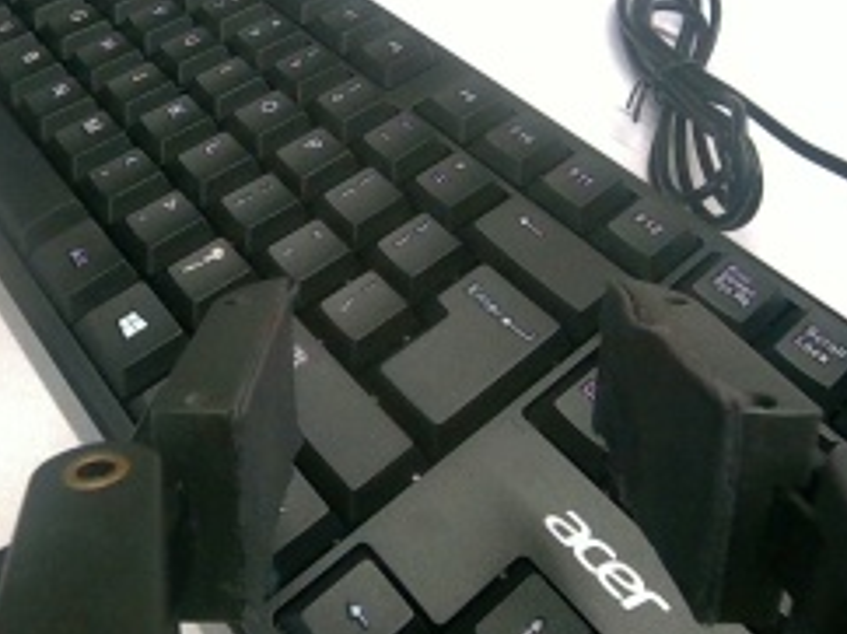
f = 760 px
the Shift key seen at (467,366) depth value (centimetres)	14.2
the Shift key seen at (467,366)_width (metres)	0.020
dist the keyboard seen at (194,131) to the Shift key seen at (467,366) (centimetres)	9.2
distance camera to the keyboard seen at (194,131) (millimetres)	186
